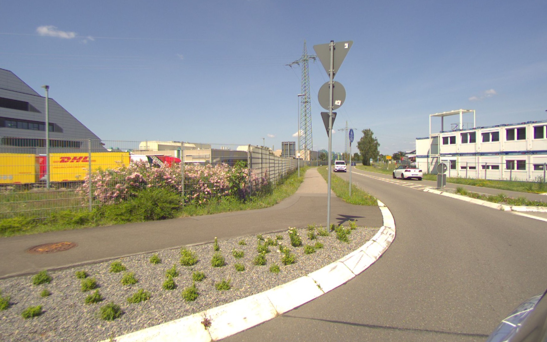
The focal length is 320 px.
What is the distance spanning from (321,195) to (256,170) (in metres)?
4.21

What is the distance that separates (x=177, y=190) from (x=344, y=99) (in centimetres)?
556

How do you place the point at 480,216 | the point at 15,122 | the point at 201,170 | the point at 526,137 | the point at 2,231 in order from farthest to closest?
the point at 15,122, the point at 526,137, the point at 201,170, the point at 480,216, the point at 2,231

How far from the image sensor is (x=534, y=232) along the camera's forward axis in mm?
7276

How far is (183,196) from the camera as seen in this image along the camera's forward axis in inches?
357

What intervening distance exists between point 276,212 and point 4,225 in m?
6.40

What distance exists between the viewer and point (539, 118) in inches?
1191

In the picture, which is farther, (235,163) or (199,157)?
(235,163)

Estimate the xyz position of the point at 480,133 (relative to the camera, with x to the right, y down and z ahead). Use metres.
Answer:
(22.33, -3.97, 35.49)

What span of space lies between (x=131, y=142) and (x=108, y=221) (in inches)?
84.1

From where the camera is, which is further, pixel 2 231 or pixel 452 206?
pixel 452 206

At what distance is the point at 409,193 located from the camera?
52.9ft

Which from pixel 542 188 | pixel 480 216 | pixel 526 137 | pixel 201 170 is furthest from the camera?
pixel 526 137

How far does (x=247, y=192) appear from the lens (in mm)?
11047

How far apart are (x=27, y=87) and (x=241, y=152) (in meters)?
85.4

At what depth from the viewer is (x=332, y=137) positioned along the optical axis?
6.75m

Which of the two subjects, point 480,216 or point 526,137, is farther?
point 526,137

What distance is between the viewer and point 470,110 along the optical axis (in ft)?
140

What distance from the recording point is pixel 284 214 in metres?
9.06

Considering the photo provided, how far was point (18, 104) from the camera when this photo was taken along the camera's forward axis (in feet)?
225

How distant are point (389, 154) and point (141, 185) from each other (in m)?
56.3

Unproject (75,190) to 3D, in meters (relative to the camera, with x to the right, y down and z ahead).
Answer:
(-5.57, 0.53, 8.67)

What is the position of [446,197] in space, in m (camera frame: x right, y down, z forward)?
(7.75, 1.12, 14.71)
